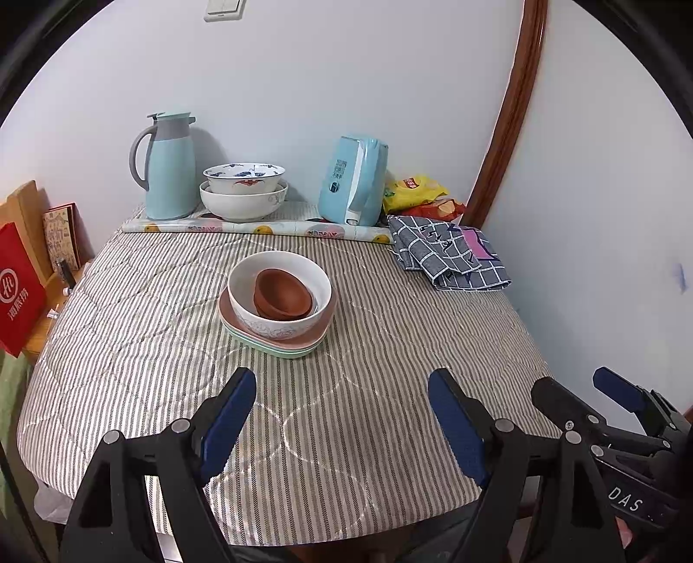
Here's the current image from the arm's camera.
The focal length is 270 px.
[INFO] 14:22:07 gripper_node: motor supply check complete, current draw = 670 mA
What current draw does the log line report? 670 mA
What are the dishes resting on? A table with a striped cover
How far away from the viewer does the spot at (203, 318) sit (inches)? The spot at (203, 318) sits about 13.0 inches away.
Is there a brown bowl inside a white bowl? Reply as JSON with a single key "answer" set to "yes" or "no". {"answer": "yes"}
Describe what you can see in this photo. Bowls and plates are piled in the middle of a table, with more bowls, two light blue containers, some snack packets and a folded checked cloth towards the back. A red bag stands at the left, and black gripper parts with dark blue pads reach in from the bottom. The wall behind is plain and pale.
